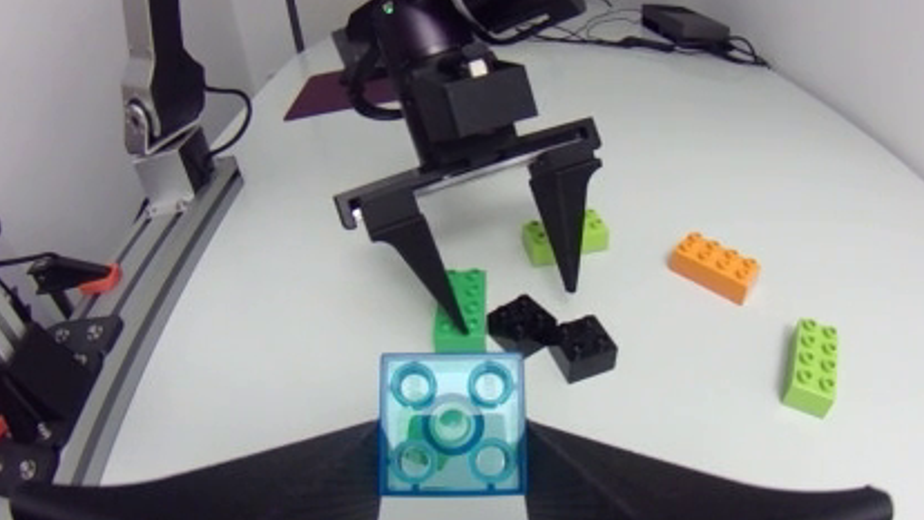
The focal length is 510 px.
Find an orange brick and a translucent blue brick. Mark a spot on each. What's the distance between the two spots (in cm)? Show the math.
Orange brick: at (706, 262), depth ≈ 33.5 cm
Translucent blue brick: at (451, 393), depth ≈ 10.8 cm
Difference across the image ≈ 18.4 cm
Depth difference = 33.5 - 10.8 = 22.7 cm
Distance = √(difference across the image² + depth difference²) = √(18.4² + 22.7²) = 29.2 cm
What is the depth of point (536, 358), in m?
0.312
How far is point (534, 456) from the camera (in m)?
0.095
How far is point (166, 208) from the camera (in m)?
0.436
